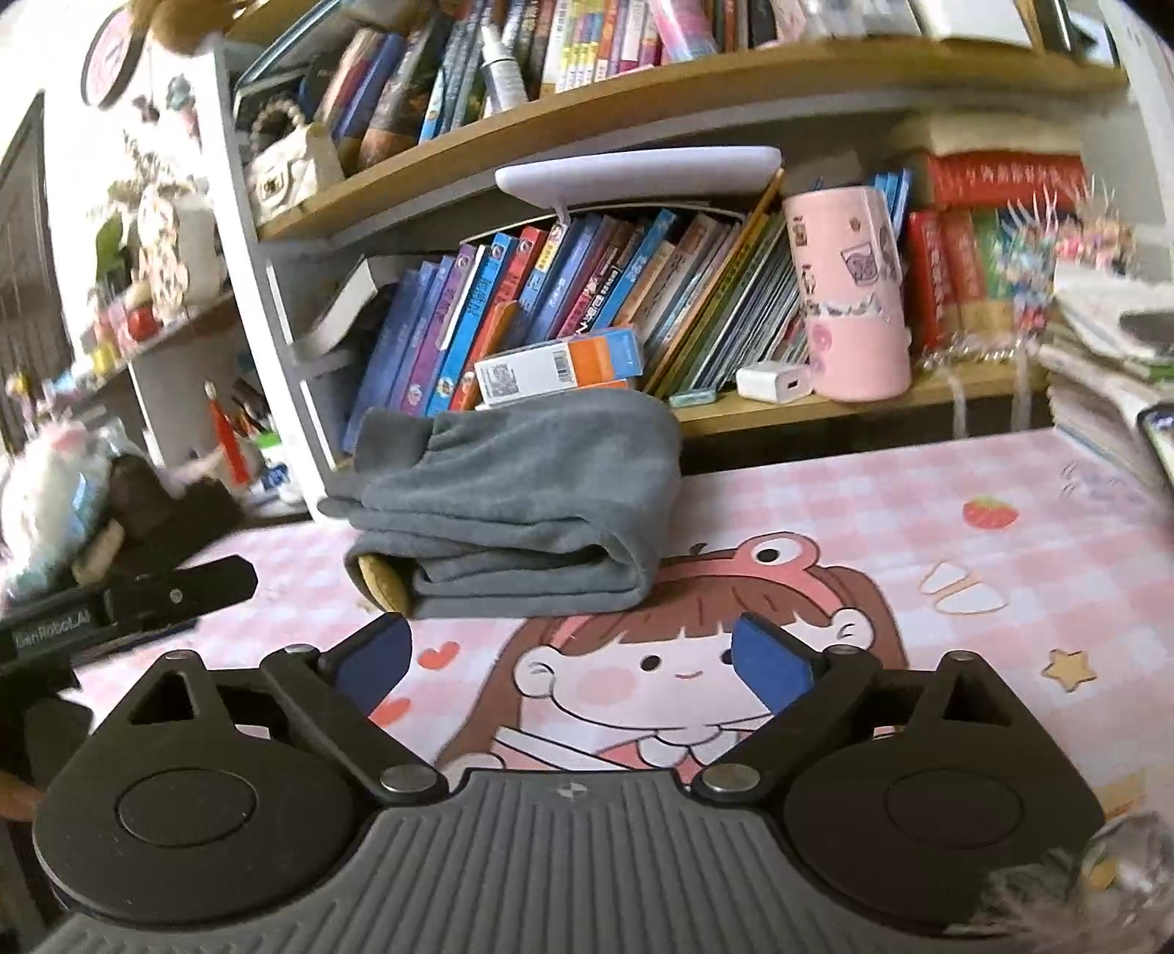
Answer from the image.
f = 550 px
Operator: Would a 40 cm slot accommodate the grey garment seen at [527, 508] widthwise? Yes or no?
Robot: yes
Operator: For the bookshelf seen at [731, 415] and the grey garment seen at [527, 508], whose distance to the camera is larger?
Robot: the bookshelf
Operator: Measure the straight-line distance from the grey garment seen at [527, 508] to the bookshelf seen at [731, 415]. In centimetres, please.
Robot: 20.9 cm
